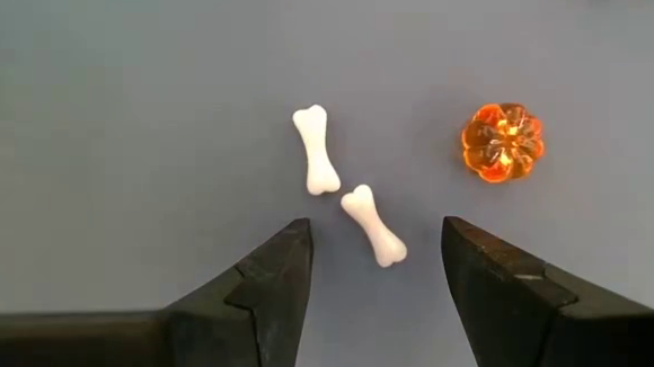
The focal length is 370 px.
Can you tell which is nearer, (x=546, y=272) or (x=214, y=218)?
(x=546, y=272)

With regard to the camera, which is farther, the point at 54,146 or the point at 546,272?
the point at 54,146

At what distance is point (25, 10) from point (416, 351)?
14.9 centimetres

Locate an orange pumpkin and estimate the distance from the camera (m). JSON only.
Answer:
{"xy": [502, 142], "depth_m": 0.105}

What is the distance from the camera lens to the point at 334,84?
10.7 cm

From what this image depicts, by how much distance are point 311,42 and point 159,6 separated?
44 mm

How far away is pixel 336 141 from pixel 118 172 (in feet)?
0.205

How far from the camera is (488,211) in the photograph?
0.112 metres

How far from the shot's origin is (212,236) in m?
0.107

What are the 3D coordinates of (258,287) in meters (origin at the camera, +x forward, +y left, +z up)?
(0.065, 0.012, -0.018)

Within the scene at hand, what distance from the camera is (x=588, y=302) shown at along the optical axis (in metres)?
0.059

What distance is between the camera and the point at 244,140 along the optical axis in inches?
4.18

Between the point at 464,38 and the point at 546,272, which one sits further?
the point at 464,38

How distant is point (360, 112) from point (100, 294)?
0.091m

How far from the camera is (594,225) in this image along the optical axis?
0.115m

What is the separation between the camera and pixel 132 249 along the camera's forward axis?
10.6cm

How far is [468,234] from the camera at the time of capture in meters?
0.090

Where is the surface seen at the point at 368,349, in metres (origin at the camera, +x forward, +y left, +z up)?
(0.113, -0.013, -0.051)
